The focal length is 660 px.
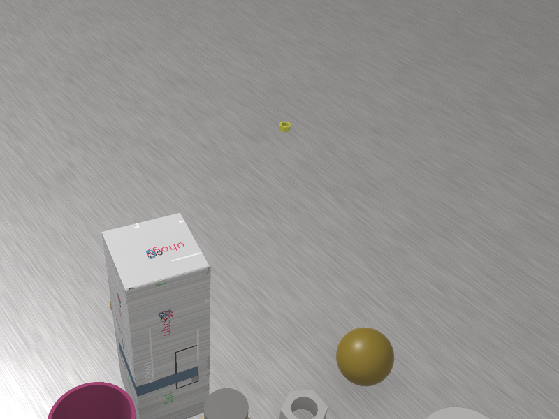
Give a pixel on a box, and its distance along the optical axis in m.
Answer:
(161, 315), 0.504 m

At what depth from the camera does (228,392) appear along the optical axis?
450mm

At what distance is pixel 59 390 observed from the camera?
24.55 inches

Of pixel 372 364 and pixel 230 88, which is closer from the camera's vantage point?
pixel 372 364

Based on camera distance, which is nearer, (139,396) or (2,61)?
(139,396)

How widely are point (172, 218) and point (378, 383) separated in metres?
0.263

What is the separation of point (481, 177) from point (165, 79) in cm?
52.5

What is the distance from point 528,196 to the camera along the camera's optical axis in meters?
0.913

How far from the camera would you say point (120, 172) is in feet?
2.902

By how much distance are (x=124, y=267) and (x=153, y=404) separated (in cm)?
15.3

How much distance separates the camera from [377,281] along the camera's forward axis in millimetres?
766

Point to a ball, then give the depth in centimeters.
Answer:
[365, 356], 61.8 centimeters

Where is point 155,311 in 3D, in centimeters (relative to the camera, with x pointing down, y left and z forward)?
(7.7, 9.4, 49.7)

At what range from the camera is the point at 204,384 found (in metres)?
0.587

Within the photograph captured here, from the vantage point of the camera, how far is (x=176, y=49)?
1.165m

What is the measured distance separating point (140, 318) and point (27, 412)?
0.197 m

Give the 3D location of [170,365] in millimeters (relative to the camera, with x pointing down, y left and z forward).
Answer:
(130, 91, 548)

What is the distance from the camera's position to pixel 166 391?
56.8cm
